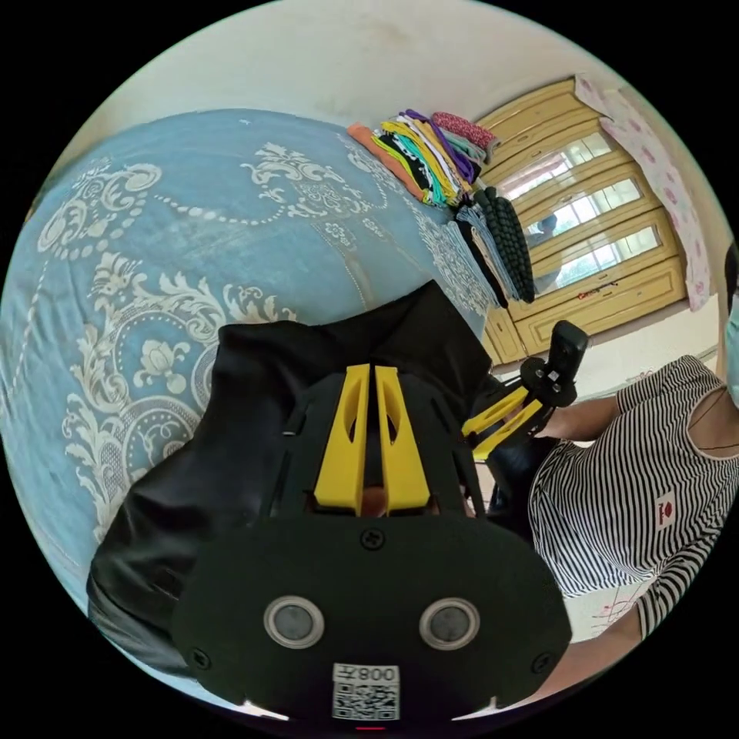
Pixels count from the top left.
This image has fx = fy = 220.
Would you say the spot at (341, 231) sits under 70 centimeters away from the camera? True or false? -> true
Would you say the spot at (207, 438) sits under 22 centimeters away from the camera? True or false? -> true
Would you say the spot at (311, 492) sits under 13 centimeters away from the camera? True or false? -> true
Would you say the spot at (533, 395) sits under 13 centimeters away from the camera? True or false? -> false
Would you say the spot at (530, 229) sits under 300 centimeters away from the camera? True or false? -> true
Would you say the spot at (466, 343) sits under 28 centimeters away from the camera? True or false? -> false
